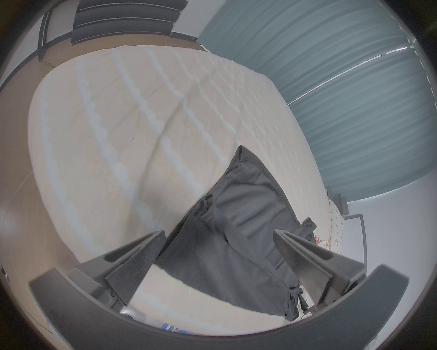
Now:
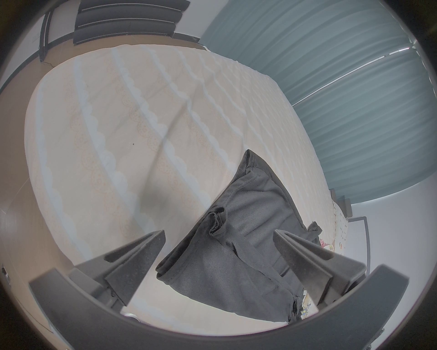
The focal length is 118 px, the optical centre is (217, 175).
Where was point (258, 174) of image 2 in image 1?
[249, 168]
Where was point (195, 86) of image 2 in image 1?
[190, 85]
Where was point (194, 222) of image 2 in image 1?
[188, 211]
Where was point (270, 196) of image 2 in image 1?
[262, 189]
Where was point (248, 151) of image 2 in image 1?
[240, 147]
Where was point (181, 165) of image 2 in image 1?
[176, 158]
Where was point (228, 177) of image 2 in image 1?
[220, 170]
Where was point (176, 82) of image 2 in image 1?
[173, 81]
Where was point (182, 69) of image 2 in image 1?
[179, 69]
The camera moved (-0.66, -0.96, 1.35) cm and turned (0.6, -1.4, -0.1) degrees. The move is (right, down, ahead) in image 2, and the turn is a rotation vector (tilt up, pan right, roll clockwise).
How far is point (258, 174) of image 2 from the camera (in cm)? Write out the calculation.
Match in image 1: (249, 168)
Lens distortion: small
With the camera's turn undone = (249, 168) rotated by (-0.6, 1.4, 0.1) degrees = (252, 169)
Shift in x = 252 - 258 = -6 px, too small to triangulate
Depth by eye ~ 22.7 cm
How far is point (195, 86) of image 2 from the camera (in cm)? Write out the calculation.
Match in image 1: (190, 85)
Lens distortion: too large to triangulate
Depth by eye ~ 21.3 cm
